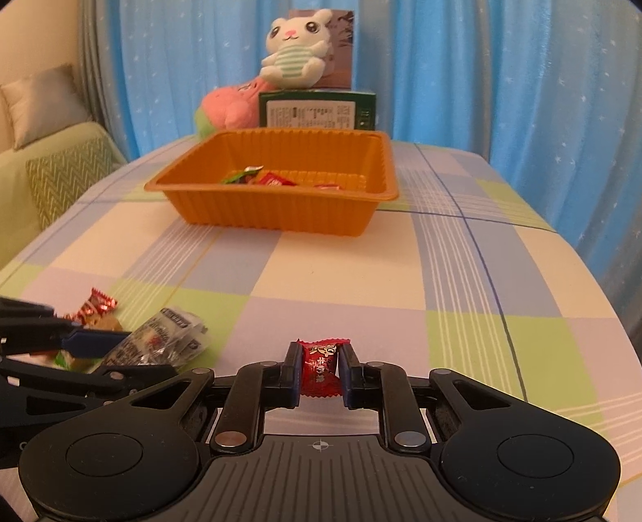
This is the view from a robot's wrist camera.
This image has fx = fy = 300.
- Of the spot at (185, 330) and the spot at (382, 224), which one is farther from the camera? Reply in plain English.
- The spot at (382, 224), it's more distant.
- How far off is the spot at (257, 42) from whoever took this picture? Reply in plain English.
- The spot at (257, 42) sits about 76.3 centimeters away.
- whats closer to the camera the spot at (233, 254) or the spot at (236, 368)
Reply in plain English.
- The spot at (236, 368) is nearer.
